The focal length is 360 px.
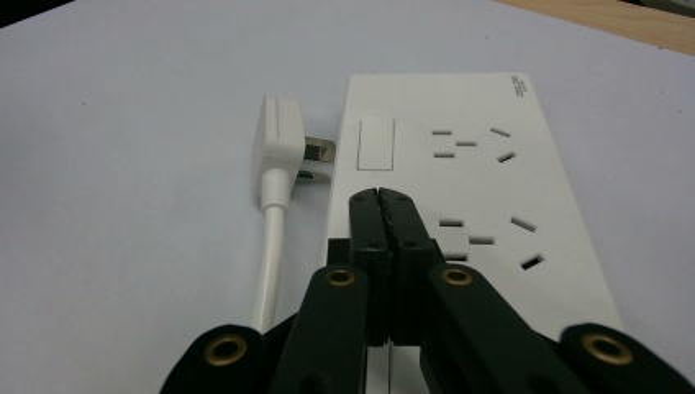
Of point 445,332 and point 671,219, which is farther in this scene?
point 671,219

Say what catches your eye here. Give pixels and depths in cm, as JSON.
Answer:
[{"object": "white power strip", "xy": [482, 189], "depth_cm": 12.7}]

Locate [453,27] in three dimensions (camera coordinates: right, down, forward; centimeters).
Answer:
(7.3, -11.7, 24.4)

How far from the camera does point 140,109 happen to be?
216 mm

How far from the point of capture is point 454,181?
5.14 inches

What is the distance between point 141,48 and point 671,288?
0.331 meters

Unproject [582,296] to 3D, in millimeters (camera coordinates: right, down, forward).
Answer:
(68, 29, 101)

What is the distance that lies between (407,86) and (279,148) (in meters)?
0.070

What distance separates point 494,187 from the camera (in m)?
0.127

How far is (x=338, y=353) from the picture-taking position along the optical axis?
5.2cm

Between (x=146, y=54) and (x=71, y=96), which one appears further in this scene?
(x=146, y=54)

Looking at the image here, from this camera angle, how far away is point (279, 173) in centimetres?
14.1

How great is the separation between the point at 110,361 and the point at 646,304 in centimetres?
18.9

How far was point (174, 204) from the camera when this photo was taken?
0.167m

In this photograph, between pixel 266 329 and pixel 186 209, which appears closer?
pixel 266 329

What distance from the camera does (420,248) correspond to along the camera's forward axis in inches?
2.93

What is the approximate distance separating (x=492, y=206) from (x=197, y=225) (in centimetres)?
12.3

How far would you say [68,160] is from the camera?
0.192 meters
